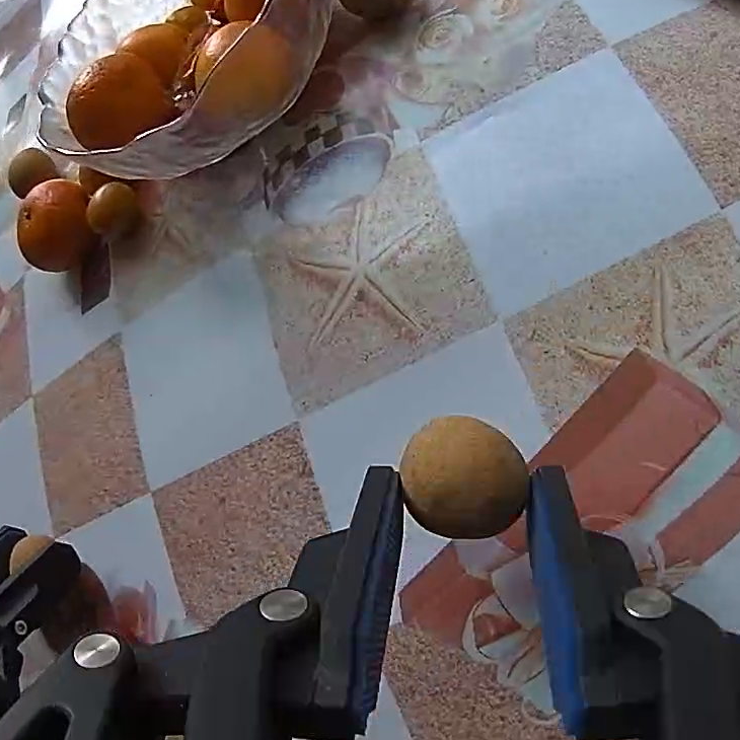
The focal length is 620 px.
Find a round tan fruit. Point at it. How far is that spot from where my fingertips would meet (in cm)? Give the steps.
Where the fingertips would meet: at (465, 502), depth ≈ 12.9 cm
Round tan fruit: at (464, 477), depth ≈ 11.2 cm
Ahead = object depth - fingertip depth = 11.2 - 12.9 = -1.7 cm
Right of the fingertips ≈ 0.0 cm
Down from the fingertips ≈ -1.0 cm
Straight-line distance = √(ahead² + right² + down²) = √((-1.7)² + 0.0² + (-1.0)²) = 2.0 cm
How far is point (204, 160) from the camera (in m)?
0.193
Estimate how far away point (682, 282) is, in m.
0.151
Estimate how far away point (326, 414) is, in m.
0.174
